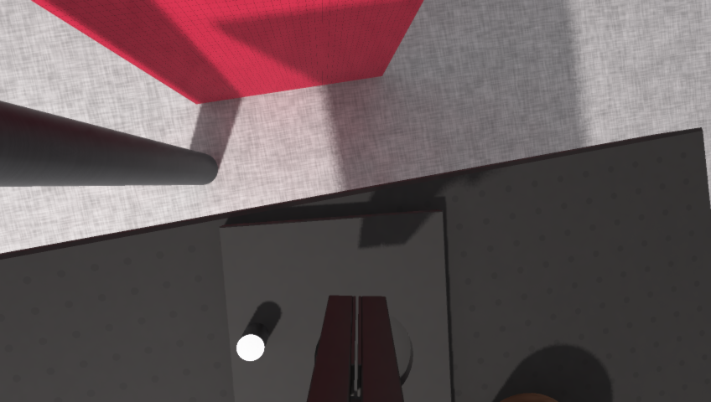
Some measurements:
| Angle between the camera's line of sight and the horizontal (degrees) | 83 |
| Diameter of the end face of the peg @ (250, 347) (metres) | 0.012 |
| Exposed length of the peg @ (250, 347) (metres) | 0.012 |
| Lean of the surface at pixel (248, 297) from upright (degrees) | 90 |
